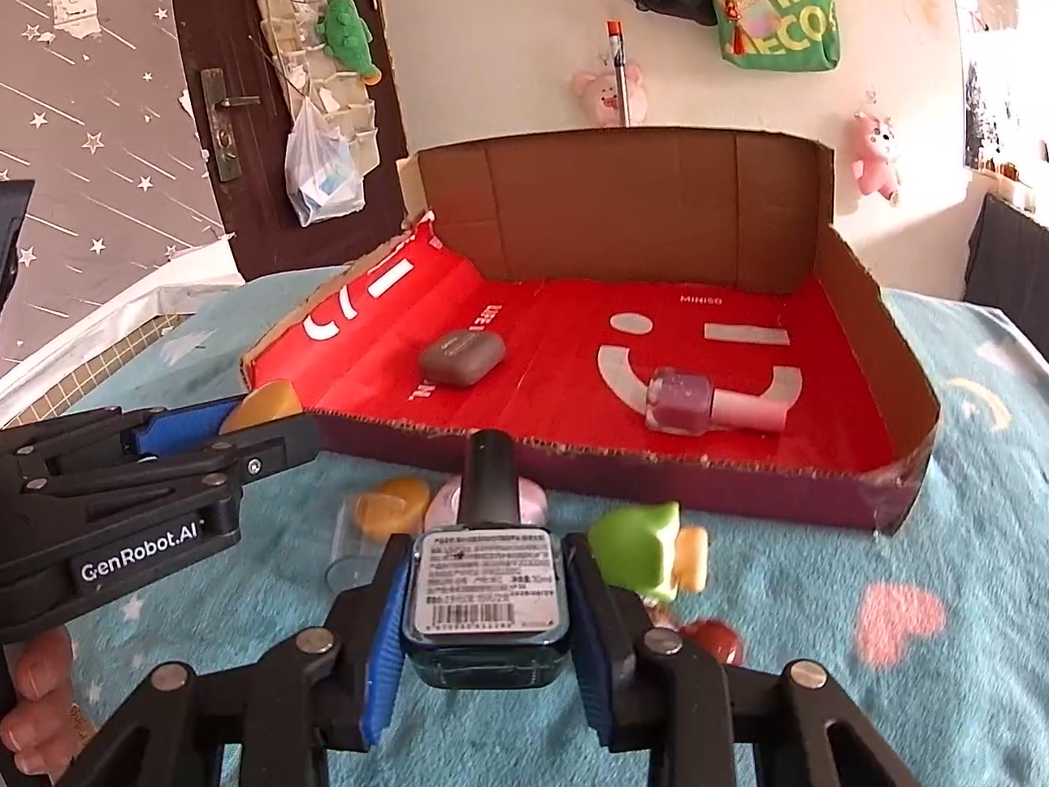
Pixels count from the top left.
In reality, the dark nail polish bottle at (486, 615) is 3.3 cm wide.
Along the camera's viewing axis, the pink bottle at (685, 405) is 24.1 cm out.
